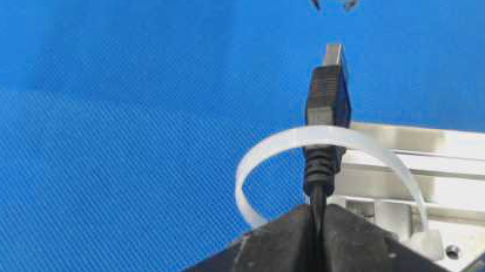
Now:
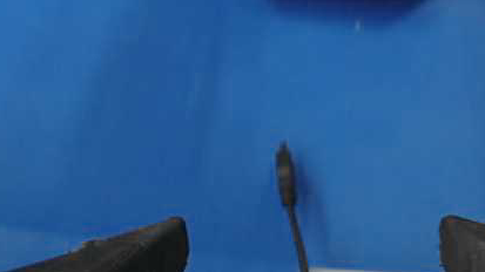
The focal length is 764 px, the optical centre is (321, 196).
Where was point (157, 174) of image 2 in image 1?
[127, 18]
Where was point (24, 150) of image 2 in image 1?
out of view
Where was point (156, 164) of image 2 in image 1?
[126, 7]
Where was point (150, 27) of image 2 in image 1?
out of view
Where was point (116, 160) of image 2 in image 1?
[74, 0]
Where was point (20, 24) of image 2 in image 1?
out of view
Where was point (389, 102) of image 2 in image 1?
out of view
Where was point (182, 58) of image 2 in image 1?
out of view
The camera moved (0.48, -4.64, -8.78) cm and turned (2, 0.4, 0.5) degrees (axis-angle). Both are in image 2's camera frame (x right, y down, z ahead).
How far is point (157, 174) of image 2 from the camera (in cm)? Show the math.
In image 1: (127, 18)
Lens distortion: small
With the camera's turn undone = (127, 18) rotated by (-2, -0.4, -0.5) degrees = (121, 47)
Parallax in y = 47 - 174 = -127 px
Pixels from centre = 47 - 196 = -149 px
Depth = (focal length * move down - pixels from centre * move ahead) / parallax = (764 * (-4.64) - (-149) * (-8.78)) / (-127) = (-3544.96 - 1308.22) / (-127) = -4853.18 / (-127) = 38.2 cm
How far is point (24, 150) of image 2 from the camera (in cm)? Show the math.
In image 1: out of view, so can't triangulate
Depth by eye: about 38.4 cm
